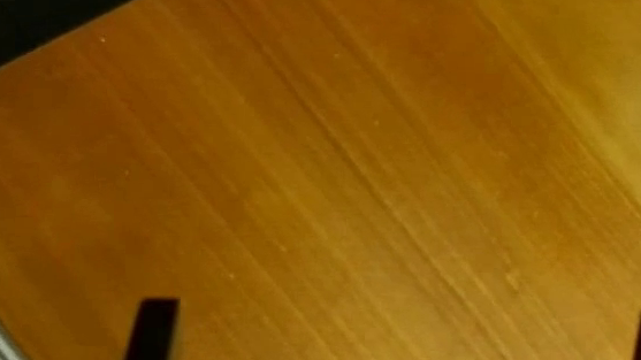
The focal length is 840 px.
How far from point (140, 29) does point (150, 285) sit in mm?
88

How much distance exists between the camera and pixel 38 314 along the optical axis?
223mm

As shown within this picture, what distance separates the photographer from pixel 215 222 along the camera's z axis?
26.2 cm

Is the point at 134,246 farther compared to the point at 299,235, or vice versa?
the point at 299,235

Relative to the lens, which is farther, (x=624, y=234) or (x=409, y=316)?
(x=624, y=234)

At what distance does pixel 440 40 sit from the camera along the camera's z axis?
1.142 ft

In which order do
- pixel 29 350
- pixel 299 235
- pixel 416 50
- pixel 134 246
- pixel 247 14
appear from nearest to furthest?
pixel 29 350, pixel 134 246, pixel 299 235, pixel 247 14, pixel 416 50

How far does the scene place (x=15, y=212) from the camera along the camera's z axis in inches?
9.12

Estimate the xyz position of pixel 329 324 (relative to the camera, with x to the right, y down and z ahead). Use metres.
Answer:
(0.003, 0.046, 0.266)

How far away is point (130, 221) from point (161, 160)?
0.95 inches

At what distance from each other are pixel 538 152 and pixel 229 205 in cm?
14.3

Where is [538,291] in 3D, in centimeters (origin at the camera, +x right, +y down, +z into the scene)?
(8.0, 4.2, 31.6)

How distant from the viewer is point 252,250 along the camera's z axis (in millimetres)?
264

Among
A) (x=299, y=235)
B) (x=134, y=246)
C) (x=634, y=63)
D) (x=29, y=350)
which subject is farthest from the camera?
(x=634, y=63)

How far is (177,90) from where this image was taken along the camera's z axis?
0.28m

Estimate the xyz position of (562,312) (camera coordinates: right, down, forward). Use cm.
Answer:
(8.9, 4.9, 31.8)

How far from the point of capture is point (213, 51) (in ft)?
0.95

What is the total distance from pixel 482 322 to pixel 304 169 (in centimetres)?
8.3

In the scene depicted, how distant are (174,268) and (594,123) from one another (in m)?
0.21

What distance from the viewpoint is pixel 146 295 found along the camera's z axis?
0.24 m

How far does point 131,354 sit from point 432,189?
197 millimetres

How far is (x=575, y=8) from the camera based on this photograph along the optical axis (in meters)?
0.40

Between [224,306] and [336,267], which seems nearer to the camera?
[224,306]
